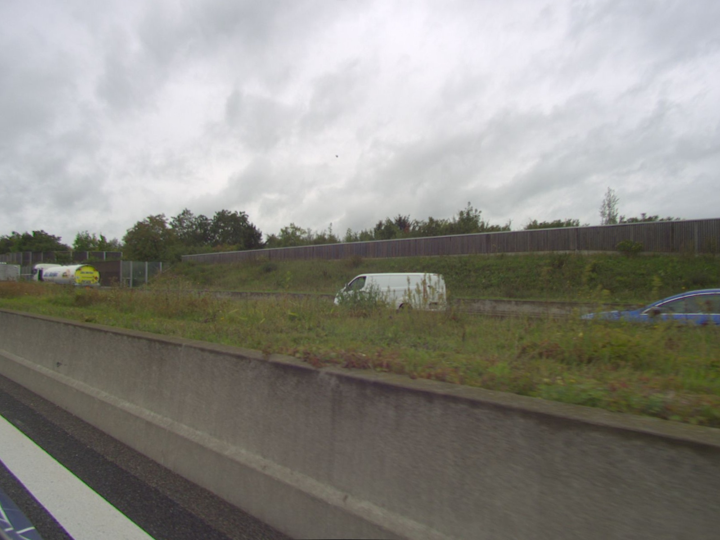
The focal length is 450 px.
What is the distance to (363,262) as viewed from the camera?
127 ft

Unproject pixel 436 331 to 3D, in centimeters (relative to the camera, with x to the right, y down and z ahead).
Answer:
(92, 73, 549)

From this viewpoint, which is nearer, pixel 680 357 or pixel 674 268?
pixel 680 357

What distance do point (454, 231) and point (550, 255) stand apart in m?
9.34

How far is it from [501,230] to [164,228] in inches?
2107

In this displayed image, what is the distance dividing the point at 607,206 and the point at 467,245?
32.5ft

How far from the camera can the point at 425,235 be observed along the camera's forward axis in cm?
3804

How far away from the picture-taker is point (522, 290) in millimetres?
25684

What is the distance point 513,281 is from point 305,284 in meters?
17.6

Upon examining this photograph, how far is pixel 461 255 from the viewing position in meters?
33.2

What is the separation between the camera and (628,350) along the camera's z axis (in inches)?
128

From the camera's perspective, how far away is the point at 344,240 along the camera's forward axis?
146 ft

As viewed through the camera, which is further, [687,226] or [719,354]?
[687,226]

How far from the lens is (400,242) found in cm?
3742

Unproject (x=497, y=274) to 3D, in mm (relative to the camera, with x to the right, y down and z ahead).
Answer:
(8741, 298, 29032)

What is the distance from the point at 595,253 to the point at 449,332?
26.6 meters

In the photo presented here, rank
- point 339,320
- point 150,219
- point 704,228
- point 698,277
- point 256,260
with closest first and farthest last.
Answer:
point 339,320 → point 698,277 → point 704,228 → point 256,260 → point 150,219

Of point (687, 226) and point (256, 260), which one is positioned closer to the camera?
point (687, 226)

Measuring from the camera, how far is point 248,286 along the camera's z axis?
141 feet

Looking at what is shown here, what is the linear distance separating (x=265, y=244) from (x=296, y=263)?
51.2 ft

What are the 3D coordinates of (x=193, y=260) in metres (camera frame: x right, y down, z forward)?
(-22.81, -1.26, 60.63)

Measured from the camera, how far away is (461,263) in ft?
104

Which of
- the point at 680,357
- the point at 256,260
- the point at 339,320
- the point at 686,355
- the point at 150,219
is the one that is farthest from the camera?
the point at 150,219
